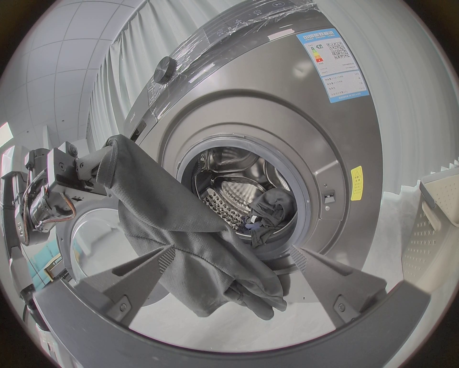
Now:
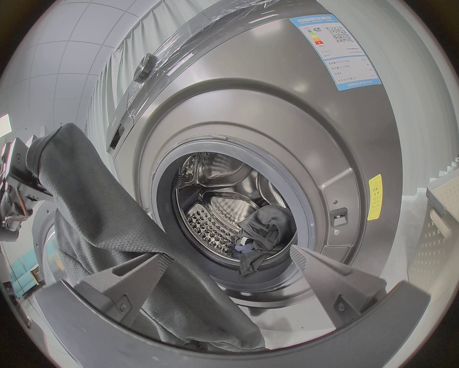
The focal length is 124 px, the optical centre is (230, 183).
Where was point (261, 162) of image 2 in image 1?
[270, 155]
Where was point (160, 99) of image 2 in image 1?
[184, 101]
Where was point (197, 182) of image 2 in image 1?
[208, 168]
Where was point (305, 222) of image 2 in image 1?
[302, 200]
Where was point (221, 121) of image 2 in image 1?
[240, 122]
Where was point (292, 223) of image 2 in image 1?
[294, 203]
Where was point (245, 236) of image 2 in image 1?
[255, 215]
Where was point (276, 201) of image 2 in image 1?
[281, 184]
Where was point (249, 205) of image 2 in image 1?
[257, 188]
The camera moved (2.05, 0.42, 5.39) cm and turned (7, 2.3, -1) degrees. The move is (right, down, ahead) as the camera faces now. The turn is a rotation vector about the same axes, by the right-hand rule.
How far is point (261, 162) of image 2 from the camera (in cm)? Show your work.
Same point in image 1: (270, 155)
Lens distortion: small
Without the rotation = (270, 155) rotated by (-7, -2.3, 1) degrees = (264, 171)
Disparity in y = 171 - 162 = 9 px, too small to triangulate
Depth by eye ≈ 13.8 cm
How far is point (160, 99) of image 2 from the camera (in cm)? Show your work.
Same point in image 1: (184, 101)
Lens distortion: too large to triangulate
Depth by eye ≈ 16.1 cm
